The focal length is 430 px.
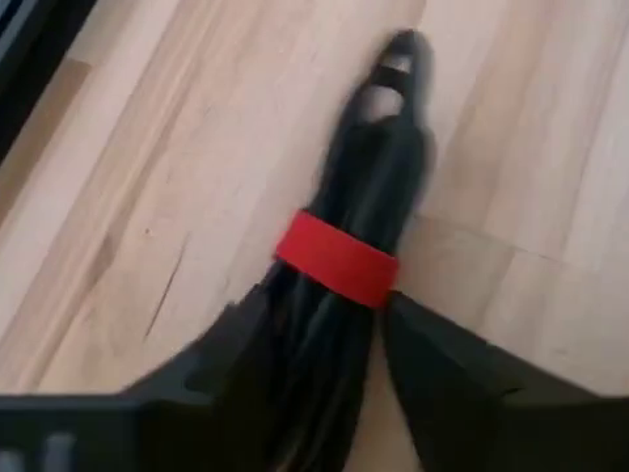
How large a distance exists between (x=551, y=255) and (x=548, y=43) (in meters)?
0.06

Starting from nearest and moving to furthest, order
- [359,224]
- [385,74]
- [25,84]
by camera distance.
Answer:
[359,224]
[385,74]
[25,84]

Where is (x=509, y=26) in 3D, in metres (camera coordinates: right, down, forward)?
(0.054, -0.058, 0.122)

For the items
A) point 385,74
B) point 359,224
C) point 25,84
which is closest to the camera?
point 359,224

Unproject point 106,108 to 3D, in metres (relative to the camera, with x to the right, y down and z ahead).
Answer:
(-0.072, -0.044, 0.142)

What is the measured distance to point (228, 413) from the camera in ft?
0.20

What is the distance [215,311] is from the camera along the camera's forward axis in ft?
0.38

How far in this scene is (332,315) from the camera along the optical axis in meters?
0.10

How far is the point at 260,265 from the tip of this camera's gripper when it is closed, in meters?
0.02

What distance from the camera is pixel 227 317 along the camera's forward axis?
0.09 m

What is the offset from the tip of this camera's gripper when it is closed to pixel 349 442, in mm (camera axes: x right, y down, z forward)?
(4, 28, -11)

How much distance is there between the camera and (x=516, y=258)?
0.11 metres

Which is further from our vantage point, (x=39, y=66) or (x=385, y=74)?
(x=39, y=66)

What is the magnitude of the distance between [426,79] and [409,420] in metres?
0.09

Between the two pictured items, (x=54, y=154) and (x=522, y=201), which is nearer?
(x=522, y=201)

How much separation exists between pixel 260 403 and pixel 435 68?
0.10 m

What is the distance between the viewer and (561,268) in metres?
0.10

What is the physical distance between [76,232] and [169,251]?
3.5 centimetres

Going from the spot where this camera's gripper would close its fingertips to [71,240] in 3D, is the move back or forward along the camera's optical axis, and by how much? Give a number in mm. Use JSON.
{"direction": "forward", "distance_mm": 22}

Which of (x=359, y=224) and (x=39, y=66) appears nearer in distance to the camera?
(x=359, y=224)

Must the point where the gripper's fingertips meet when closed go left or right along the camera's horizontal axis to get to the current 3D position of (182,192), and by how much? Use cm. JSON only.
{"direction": "left", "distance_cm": 4.4}

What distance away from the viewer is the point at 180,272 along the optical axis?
4.79 inches

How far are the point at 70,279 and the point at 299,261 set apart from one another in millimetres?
80

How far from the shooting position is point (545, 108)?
0.374ft

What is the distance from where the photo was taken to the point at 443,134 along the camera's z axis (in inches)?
4.62

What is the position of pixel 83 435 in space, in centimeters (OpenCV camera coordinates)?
(-2.0, 1.7, 3.5)

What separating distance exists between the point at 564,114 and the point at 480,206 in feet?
0.11
